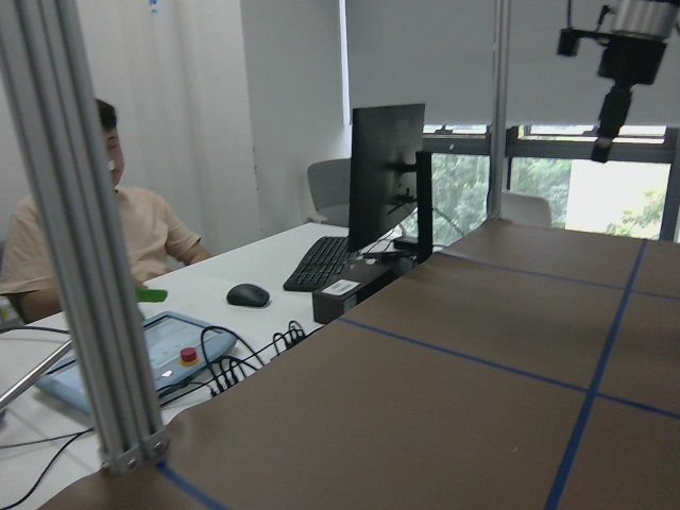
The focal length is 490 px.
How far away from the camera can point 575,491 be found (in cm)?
50.8

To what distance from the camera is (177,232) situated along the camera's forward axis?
1816 millimetres

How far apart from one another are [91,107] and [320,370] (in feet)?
1.557

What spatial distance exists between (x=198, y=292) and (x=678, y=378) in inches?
41.01

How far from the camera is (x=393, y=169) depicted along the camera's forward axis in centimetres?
116.8

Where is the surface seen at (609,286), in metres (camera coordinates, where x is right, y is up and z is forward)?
(0.584, -0.064, 1.068)

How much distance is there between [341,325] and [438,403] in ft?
0.914

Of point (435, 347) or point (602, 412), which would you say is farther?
point (435, 347)

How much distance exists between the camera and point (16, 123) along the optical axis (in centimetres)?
39.9

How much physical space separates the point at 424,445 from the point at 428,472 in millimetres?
43

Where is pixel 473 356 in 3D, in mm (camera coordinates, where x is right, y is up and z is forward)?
(212, -159, 786)

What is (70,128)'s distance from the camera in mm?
425

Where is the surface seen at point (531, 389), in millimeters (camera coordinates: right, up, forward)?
(270, -186, 694)

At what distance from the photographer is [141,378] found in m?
0.532

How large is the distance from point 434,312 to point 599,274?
470 mm

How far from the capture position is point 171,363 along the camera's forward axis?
0.930 meters

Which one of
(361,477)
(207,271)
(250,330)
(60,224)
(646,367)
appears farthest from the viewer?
(207,271)

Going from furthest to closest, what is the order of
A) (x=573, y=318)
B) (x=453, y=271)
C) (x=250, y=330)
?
1. (x=453, y=271)
2. (x=250, y=330)
3. (x=573, y=318)

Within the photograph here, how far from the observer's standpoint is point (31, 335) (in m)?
1.120

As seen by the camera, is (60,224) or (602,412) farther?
(602,412)

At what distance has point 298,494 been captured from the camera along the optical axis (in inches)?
20.05

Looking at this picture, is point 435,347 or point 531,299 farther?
point 531,299

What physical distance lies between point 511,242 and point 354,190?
606 millimetres
